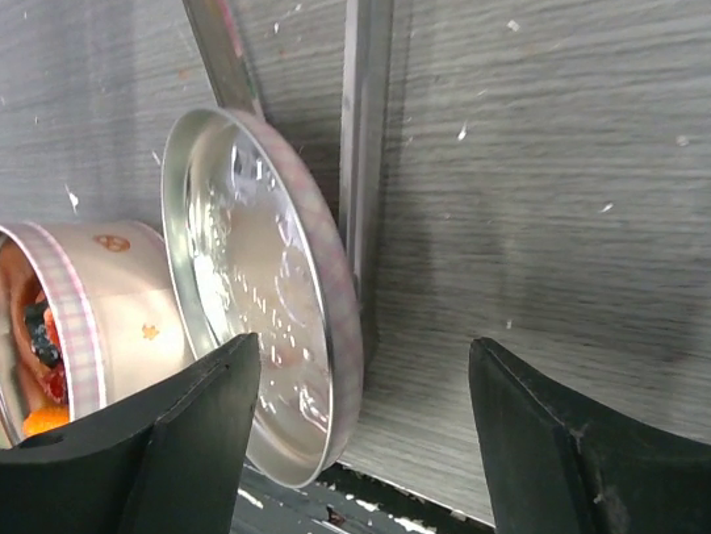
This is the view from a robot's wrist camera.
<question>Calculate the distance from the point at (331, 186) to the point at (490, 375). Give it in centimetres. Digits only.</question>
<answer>10.1</answer>
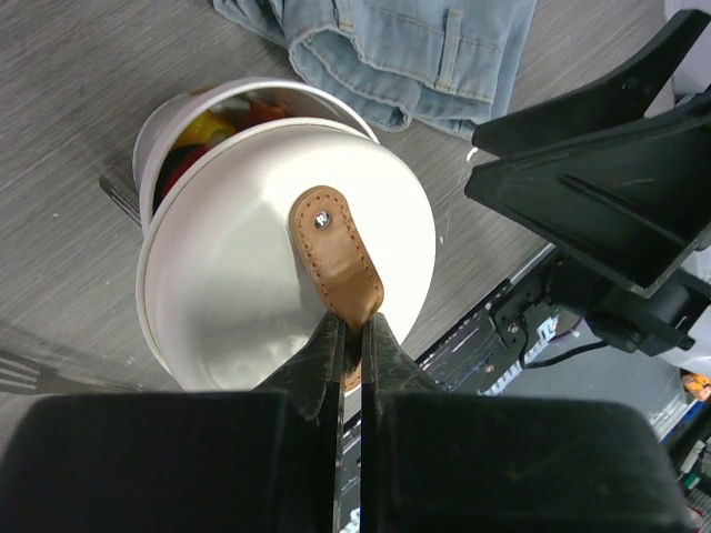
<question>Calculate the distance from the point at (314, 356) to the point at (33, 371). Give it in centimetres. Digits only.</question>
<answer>28.7</answer>
